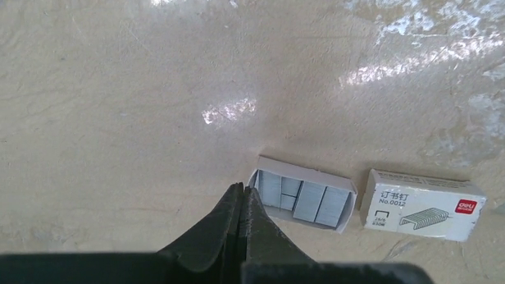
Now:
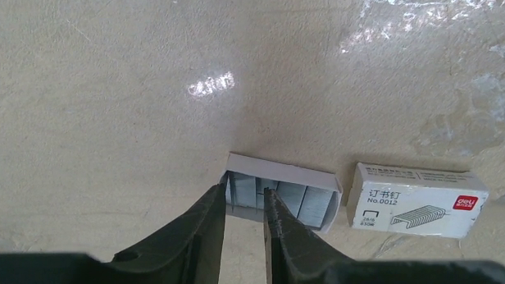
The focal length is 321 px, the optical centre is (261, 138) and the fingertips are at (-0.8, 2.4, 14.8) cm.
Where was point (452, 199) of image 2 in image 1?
[454, 203]
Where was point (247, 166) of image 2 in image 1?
[275, 168]
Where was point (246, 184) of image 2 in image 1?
[272, 185]
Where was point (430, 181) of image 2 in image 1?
[435, 186]
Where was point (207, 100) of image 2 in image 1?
[244, 109]
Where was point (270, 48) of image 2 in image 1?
[301, 67]
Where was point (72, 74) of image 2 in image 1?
[132, 82]
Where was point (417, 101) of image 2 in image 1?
[423, 116]
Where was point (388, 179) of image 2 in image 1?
[398, 182]
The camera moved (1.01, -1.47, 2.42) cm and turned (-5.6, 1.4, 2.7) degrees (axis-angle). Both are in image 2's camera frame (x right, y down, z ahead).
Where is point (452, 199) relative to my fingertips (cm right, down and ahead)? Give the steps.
Same point in image 1: (454, 203)
Lens distortion: small
Without the rotation = (454, 203) rotated by (5.6, -1.4, -2.7) degrees = (443, 162)
Parallax in y = 162 − 199 = -37 px
Pixels from centre = 162 − 138 = 24 px
Depth = (focal length × move down − pixels from centre × move ahead) / parallax = (321 × (-1.47) − 24 × 2.42) / (-37) = (-471.87 − 58.08) / (-37) = -529.95 / (-37) = 14.3 cm
Right of the camera = (x − centre x) × depth / focal length = (452 − 261) × 14.3 / 321 = 8.5 cm
Down from the camera = (y − centre y) × depth / focal length = (199 − 138) × 14.3 / 321 = 2.7 cm
From the fingertips = (right, down, depth) − fingertips = (8.5, 2.7, 14.3) − (-0.8, 2.4, 14.8) = (9.3, 0.3, -0.5) cm
Would the fingertips close on that exact spot? no
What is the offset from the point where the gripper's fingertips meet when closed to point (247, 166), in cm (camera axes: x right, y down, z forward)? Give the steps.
Same point in image 1: (275, 168)
Lens distortion: small
Without the rotation = (275, 168) rotated by (5.6, -1.4, -2.7) degrees = (268, 136)
Parallax in y = 136 − 166 = -30 px
Pixels from centre = 136 − 138 = -2 px
Depth = (focal length × move down − pixels from centre × move ahead) / parallax = (321 × (-1.47) − (-2) × 2.42) / (-30) = (-471.87 − (-4.84)) / (-30) = -467.03 / (-30) = 15.6 cm
Right of the camera = (x − centre x) × depth / focal length = (247 − 261) × 15.6 / 321 = -0.7 cm
Down from the camera = (y − centre y) × depth / focal length = (166 − 138) × 15.6 / 321 = 1.4 cm
From the fingertips = (right, down, depth) − fingertips = (-0.7, 1.4, 15.6) − (-0.8, 2.4, 14.8) = (0.1, -1.0, 0.8) cm
Would the fingertips close on that exact spot? maybe
